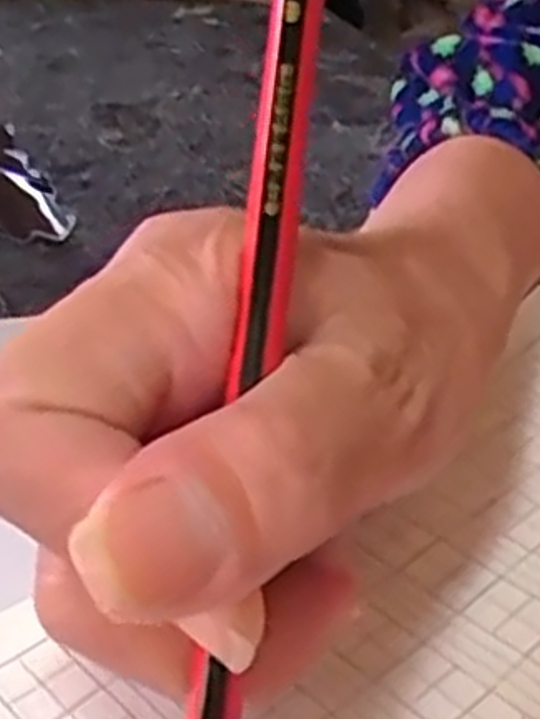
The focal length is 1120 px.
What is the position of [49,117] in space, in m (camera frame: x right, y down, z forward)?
(-0.079, -0.087, 0.398)

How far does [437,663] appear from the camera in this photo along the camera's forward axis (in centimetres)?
18.9

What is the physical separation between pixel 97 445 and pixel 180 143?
0.851 feet

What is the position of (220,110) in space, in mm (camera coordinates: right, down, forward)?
(-19, -95, 419)

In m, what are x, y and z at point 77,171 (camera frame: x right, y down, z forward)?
(-0.062, -0.061, 0.357)

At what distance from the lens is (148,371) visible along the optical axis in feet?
0.495

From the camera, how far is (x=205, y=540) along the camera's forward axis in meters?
0.135

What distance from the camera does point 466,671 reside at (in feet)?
0.616

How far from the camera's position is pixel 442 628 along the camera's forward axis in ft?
0.643

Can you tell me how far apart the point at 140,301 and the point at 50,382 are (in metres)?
0.018

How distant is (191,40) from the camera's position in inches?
19.76

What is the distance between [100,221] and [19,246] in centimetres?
2.9

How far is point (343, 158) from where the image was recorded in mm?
397

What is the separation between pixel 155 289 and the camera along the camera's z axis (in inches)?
6.10

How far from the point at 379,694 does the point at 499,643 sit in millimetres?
25

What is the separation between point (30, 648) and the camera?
186 mm

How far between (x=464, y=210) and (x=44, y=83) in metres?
0.244
